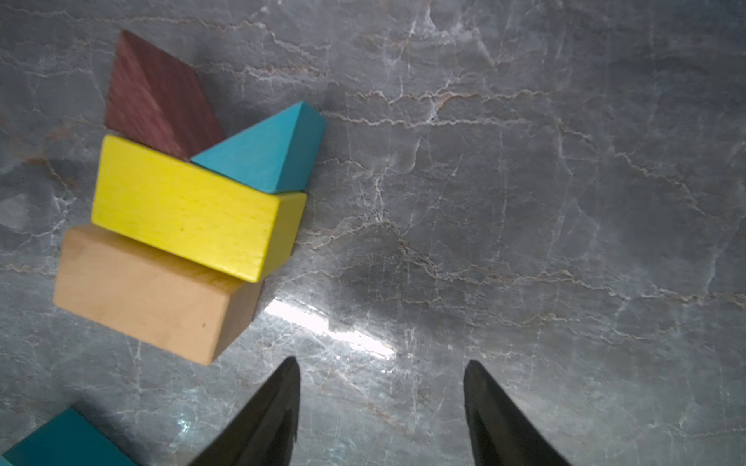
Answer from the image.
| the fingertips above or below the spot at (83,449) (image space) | above |
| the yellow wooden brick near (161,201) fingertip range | 93mm |
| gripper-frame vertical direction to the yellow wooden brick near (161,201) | up |
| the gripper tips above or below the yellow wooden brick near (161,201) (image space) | below |
